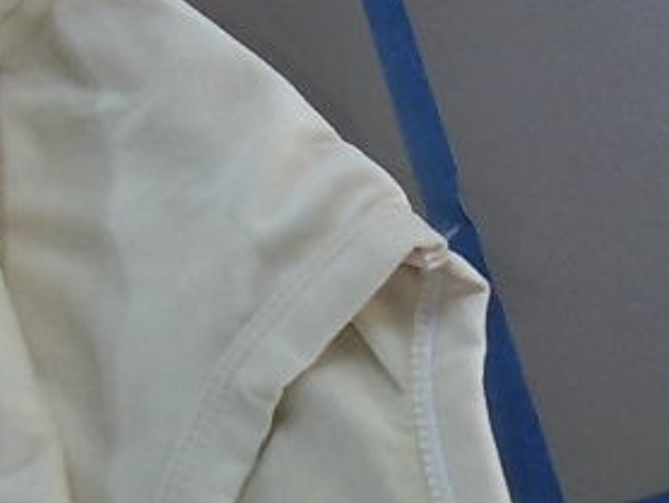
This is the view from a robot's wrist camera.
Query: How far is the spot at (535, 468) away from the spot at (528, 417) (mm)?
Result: Approx. 11 mm
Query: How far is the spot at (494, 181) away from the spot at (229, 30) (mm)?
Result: Approx. 86 mm
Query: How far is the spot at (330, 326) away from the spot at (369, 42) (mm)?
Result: Approx. 86 mm
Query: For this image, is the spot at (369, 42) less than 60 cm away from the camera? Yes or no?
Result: Yes
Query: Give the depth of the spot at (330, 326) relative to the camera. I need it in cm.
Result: Approx. 23.3 cm
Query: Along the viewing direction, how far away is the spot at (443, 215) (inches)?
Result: Approx. 10.1 in
